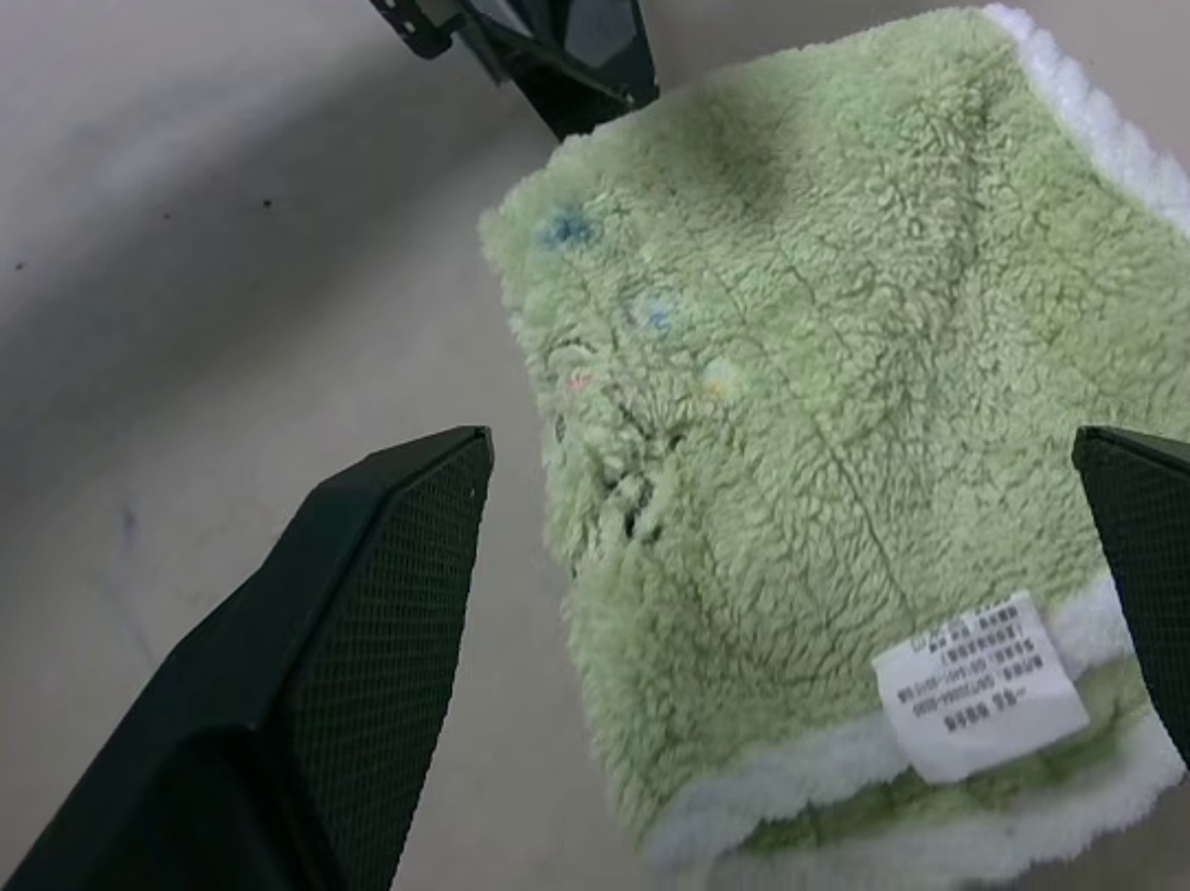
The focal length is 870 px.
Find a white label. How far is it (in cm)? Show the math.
Position in the image: (978, 681)
Endpoints: (893, 730), (1058, 657)
Size in pixels = √((1058 - 893)² + (730 - 657)²) = 180 px
Actual size ≈ 2.3 cm
Distance = focal length × actual size / size in pixels = 870 × 2.3 / 180 = 11.1 cm
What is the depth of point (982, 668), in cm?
11.3
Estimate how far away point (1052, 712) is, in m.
0.110
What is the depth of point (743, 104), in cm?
17.8
